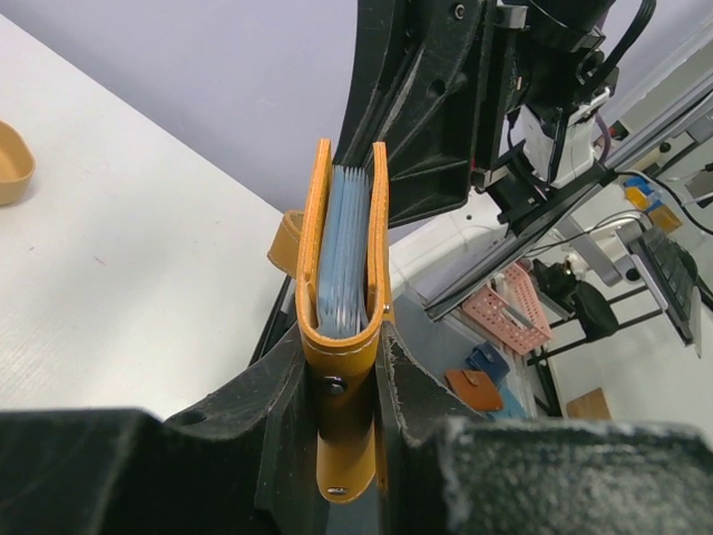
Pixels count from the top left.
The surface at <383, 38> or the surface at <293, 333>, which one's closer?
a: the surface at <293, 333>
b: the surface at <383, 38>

a: the surface at <293, 333>

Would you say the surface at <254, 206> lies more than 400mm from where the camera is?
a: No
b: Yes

b: Yes

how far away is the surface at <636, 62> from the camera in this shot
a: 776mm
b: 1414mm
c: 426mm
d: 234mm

a: 776mm

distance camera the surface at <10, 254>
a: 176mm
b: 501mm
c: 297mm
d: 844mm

b: 501mm

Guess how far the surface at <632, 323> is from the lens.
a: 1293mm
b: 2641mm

b: 2641mm

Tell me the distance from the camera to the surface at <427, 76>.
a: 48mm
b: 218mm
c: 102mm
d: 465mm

b: 218mm

